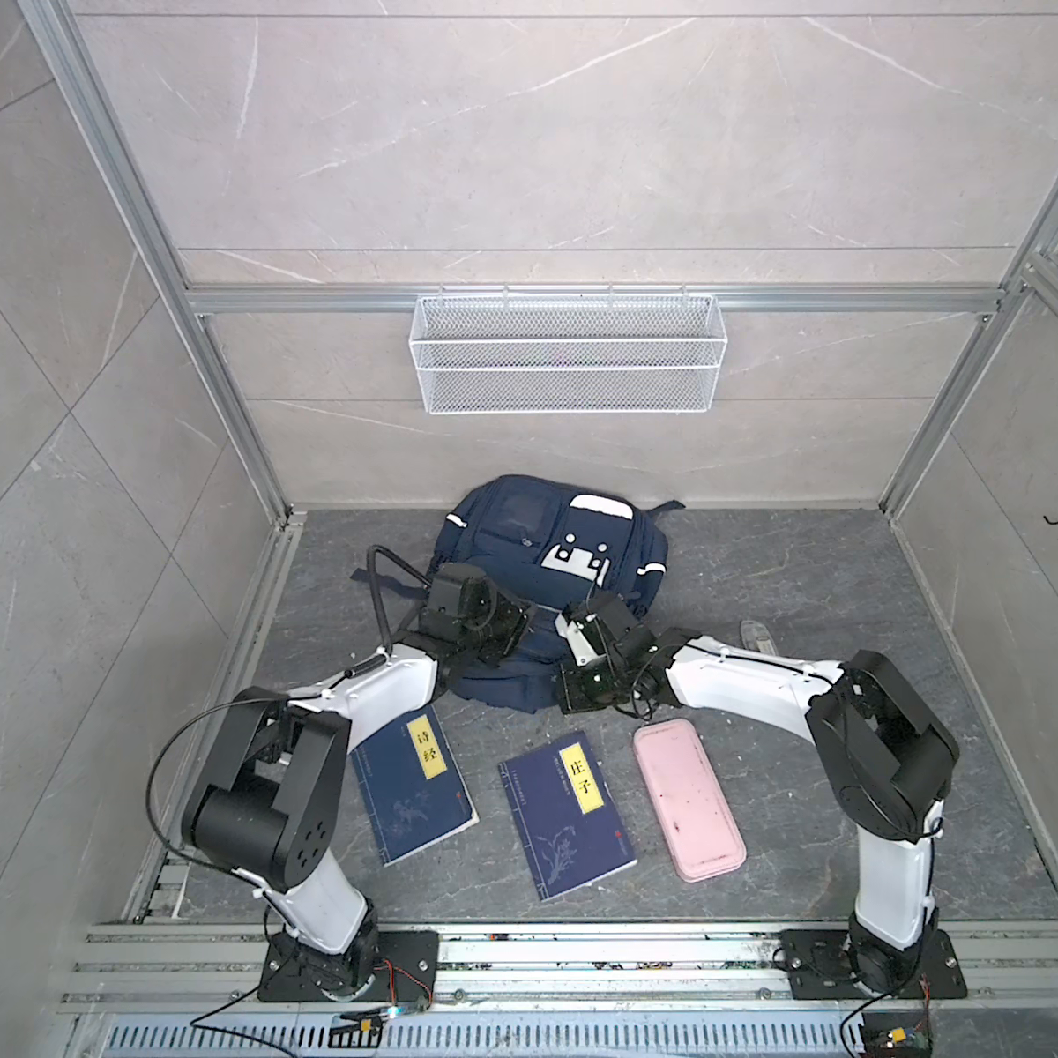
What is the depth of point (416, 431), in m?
1.139
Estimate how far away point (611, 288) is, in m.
0.924
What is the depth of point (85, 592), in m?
0.764
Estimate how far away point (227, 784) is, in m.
0.475
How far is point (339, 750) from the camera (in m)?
0.486
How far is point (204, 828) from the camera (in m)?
0.470
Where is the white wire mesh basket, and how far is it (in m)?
(599, 361), 0.901 m
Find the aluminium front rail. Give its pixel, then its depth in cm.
(433, 984), 73.8 cm
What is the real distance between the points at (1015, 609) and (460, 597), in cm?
84.4
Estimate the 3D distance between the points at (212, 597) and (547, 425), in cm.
62.2
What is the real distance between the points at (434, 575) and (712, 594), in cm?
55.3
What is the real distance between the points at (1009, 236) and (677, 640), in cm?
75.3
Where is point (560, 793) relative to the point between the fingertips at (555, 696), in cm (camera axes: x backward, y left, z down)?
5.6, -0.6, 12.0
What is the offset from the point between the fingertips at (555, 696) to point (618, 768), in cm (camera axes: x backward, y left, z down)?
2.0, -8.8, 9.7
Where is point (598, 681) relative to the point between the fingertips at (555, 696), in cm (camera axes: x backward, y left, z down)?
12.4, -5.3, -4.4
